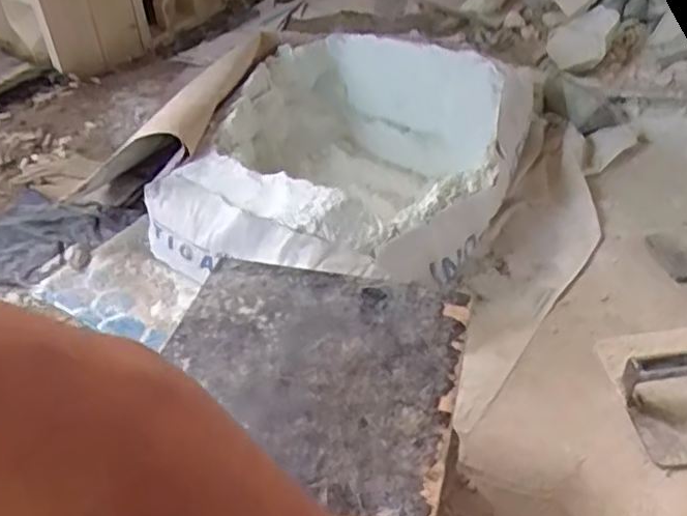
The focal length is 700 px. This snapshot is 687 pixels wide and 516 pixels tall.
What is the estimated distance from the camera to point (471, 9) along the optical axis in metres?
1.454

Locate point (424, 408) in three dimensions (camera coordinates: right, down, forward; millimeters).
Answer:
(62, 114, 531)

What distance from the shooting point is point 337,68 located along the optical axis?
1.186 m

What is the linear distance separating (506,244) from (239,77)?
446 millimetres

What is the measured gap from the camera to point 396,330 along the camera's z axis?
1.972ft

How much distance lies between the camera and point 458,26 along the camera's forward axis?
57.07 inches

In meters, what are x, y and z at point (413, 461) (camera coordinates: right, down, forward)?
(0.050, 0.144, 0.495)

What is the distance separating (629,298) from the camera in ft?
2.749

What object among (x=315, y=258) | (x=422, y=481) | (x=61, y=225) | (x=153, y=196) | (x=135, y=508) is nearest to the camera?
(x=135, y=508)

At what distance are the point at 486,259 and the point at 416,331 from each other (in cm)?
34.2

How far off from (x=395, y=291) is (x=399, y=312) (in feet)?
0.085

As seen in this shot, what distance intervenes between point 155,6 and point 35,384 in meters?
1.517

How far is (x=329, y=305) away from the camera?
62.1cm

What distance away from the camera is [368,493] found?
1.564 ft

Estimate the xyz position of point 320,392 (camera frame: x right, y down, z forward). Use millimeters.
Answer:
(-18, 104, 545)

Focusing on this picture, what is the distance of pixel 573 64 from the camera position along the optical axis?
1.249m

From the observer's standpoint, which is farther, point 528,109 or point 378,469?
point 528,109

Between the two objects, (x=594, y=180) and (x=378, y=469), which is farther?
(x=594, y=180)

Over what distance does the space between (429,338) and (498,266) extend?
33.8 cm

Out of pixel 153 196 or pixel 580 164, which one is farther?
pixel 580 164

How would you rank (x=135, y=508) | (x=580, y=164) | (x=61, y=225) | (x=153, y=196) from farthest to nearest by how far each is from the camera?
1. (x=580, y=164)
2. (x=61, y=225)
3. (x=153, y=196)
4. (x=135, y=508)

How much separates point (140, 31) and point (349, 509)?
133.2cm

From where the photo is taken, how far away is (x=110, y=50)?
5.763ft
